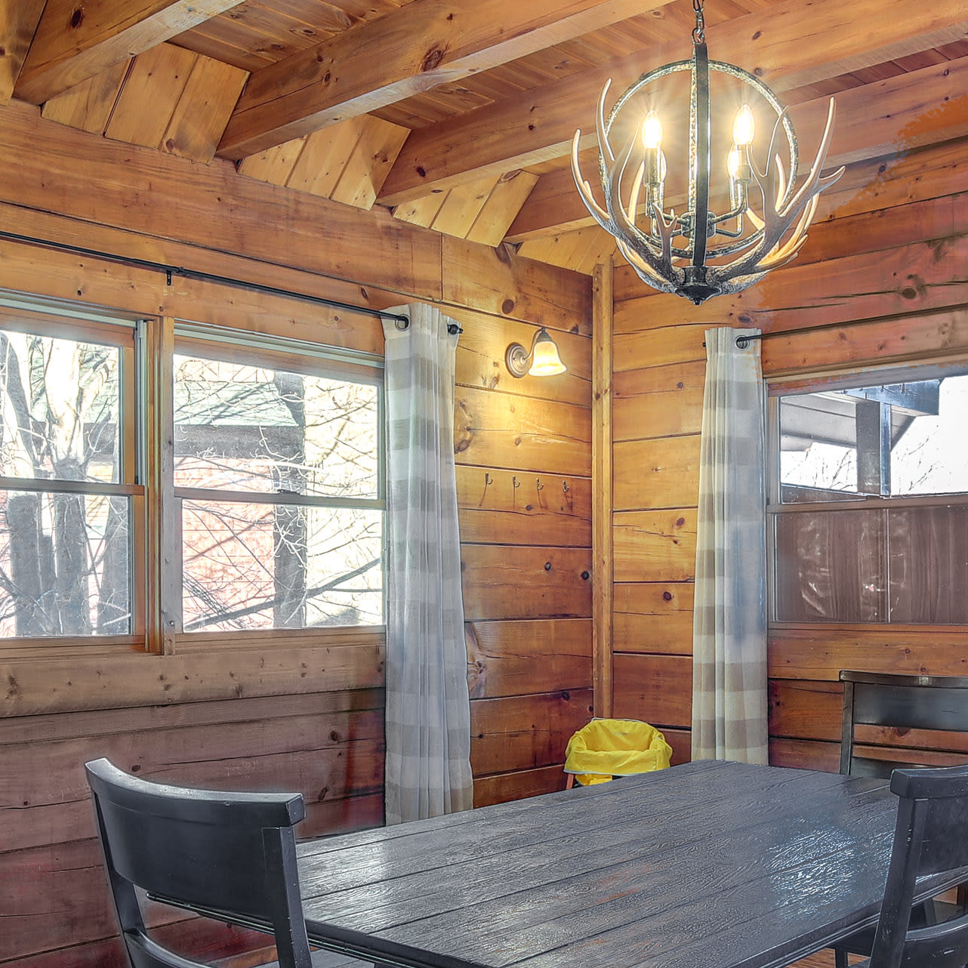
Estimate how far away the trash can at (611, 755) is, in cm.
451.6
